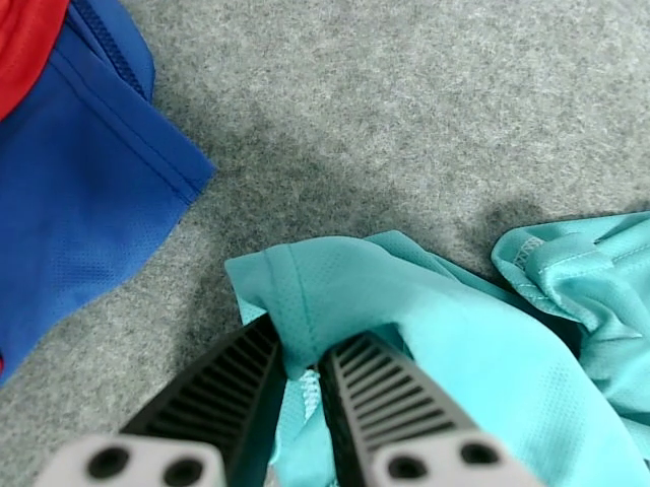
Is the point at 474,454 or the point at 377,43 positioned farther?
the point at 377,43

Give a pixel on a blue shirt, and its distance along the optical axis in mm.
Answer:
(71,194), 170 mm

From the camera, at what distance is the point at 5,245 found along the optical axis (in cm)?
16.8

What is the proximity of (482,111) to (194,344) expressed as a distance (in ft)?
0.509

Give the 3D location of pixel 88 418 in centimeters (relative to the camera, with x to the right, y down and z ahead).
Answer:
(-9.0, 6.6, 17.6)

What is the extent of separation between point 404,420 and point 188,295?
121 millimetres

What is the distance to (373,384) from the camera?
3.69 inches

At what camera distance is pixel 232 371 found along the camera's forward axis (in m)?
0.100

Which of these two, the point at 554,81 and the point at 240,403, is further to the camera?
the point at 554,81

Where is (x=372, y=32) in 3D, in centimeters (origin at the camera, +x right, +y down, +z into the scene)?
(2.0, -9.0, 19.6)

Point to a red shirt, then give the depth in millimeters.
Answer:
(25, 42), 169 millimeters

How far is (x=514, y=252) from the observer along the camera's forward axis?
0.599ft

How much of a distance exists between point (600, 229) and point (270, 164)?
14.3 cm

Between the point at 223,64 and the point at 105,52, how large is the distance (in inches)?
1.74

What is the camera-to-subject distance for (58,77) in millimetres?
173

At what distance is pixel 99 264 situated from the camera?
0.172 meters

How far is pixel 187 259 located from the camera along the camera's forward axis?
183mm

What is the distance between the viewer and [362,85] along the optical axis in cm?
19.4

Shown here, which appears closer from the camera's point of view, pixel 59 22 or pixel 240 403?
pixel 240 403
